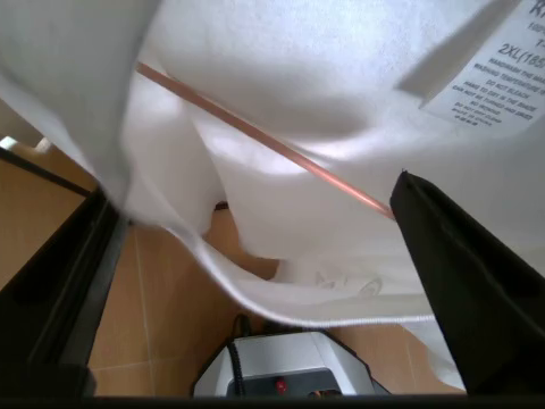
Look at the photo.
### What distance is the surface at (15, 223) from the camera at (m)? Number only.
1.225

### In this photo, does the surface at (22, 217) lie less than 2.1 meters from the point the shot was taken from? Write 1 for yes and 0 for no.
1

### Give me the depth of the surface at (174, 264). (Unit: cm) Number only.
123.4

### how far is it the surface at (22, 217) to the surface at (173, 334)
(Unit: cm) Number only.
68.3

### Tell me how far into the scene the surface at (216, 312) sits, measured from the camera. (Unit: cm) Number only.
120.4

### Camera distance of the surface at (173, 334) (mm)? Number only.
1180

